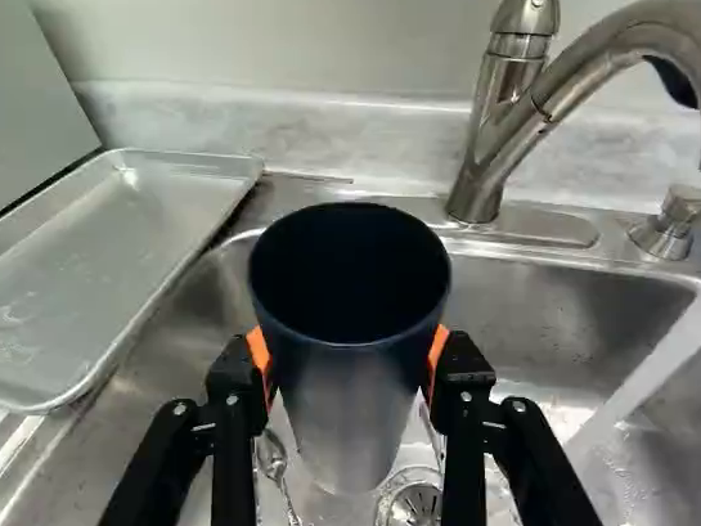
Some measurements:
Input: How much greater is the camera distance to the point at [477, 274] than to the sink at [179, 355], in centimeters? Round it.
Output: ~5 centimetres.
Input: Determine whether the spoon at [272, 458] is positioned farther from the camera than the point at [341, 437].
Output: Yes.
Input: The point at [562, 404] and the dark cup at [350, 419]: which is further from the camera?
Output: The point at [562, 404].
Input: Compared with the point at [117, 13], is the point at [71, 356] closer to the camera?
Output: Yes.
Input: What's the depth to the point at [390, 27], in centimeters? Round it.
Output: ~32 centimetres.
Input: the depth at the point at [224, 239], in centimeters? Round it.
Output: ~32 centimetres.
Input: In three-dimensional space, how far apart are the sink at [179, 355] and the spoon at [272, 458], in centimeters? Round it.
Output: ~18 centimetres.
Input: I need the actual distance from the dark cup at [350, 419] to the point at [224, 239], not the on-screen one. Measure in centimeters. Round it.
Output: ~26 centimetres.
